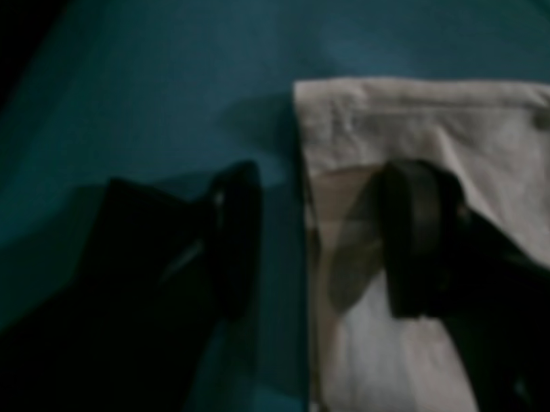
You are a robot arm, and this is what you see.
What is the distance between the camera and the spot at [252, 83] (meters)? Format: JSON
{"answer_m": 0.108}
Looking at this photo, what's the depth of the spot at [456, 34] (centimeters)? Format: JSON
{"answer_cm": 9.5}
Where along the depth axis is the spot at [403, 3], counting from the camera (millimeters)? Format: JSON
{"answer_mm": 97}
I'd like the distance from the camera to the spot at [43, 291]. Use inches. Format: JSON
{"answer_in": 5.1}
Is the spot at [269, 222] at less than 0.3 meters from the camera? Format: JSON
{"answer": true}
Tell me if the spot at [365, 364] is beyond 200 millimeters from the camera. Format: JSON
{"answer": false}
